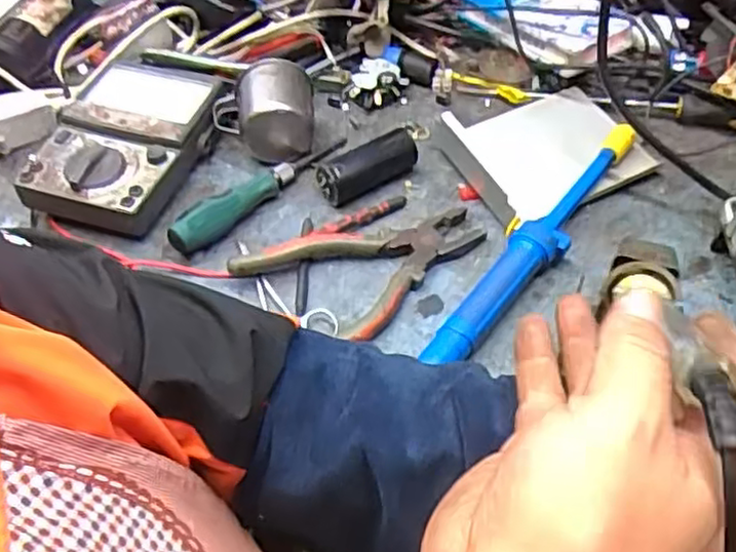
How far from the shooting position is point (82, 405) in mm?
264

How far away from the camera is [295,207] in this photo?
2.017 feet

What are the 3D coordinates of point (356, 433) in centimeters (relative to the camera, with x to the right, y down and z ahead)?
(-0.5, 7.4, 33.8)

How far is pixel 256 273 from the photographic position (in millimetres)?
547

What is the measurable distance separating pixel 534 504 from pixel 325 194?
1.427ft

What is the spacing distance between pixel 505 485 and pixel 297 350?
179 millimetres

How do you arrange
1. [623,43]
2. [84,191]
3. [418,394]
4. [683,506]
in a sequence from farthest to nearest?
[623,43], [84,191], [418,394], [683,506]

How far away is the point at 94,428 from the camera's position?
0.880ft

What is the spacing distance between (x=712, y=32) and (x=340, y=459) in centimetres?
61.1

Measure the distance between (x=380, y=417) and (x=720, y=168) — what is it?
1.515 feet

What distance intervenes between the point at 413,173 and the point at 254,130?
14.3cm

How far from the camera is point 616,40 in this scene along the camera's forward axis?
27.42 inches

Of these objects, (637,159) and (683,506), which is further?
(637,159)

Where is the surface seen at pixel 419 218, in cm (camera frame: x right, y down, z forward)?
(4.2, -4.8, 59.4)

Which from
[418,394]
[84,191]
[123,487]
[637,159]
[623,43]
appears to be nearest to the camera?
[123,487]

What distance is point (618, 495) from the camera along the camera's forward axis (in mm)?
204

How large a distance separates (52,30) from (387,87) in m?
0.336

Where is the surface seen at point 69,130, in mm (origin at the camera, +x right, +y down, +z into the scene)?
(-252, -123, 609)

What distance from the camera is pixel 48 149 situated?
23.47 inches

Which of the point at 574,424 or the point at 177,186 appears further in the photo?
the point at 177,186

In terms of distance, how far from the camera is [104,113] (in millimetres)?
611

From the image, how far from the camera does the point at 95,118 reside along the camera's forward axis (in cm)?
61.2

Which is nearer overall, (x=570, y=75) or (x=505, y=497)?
(x=505, y=497)
